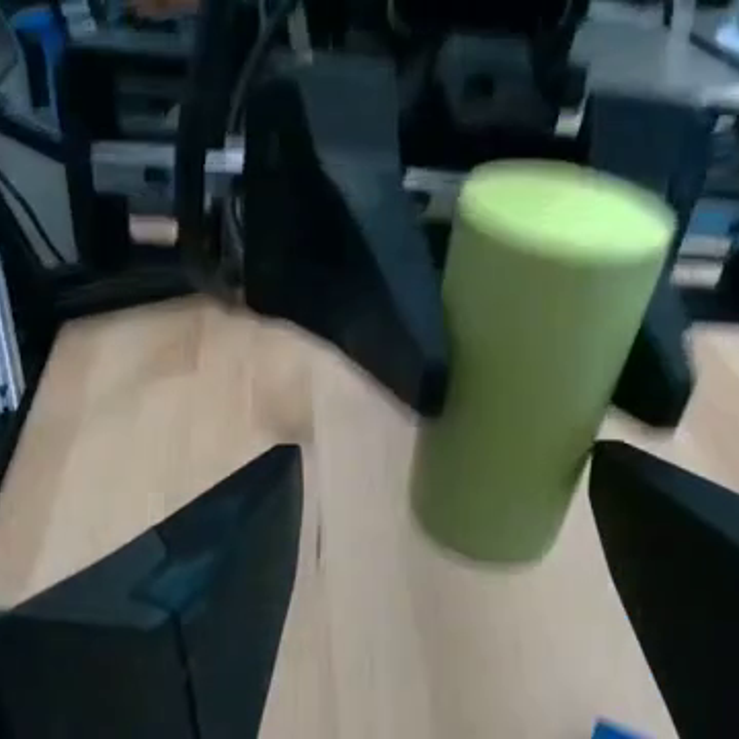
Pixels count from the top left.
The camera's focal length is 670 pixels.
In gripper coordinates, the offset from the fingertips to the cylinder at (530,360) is 1.2 cm to the right, 2.3 cm up and 0.7 cm back.
